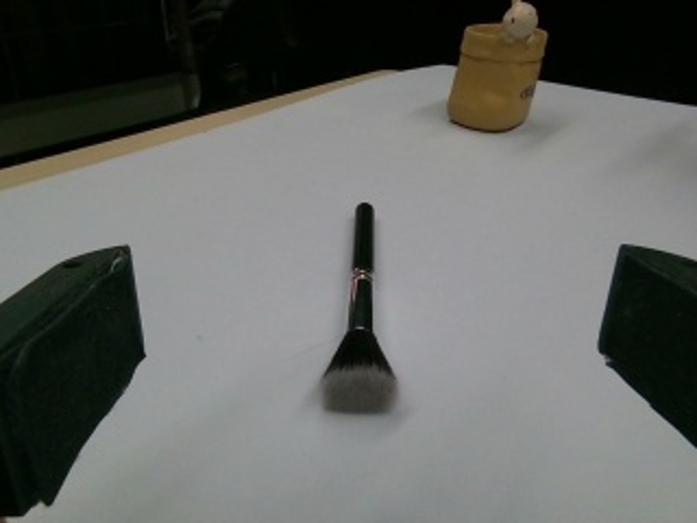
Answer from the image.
- depth check: point [166, 343] beyond point [251, 153]?
= No.
- How far is point [35, 271] from point [499, 86] in inches? Leave out the unit.
= 14.5
- What's the distance from my viewpoint to point [499, 86] in inches? Leave out the unit.
= 16.0
- How far into the scene is point [57, 134], counting from the camera in inches? Leave out the unit.
= 57.7
- How far does point [35, 271] lie from the point of view of this shot in inches? Leave out the unit.
= 9.6
- For my depth test, please say which of point [253, 497] and point [14, 75] is the farther object.
= point [14, 75]
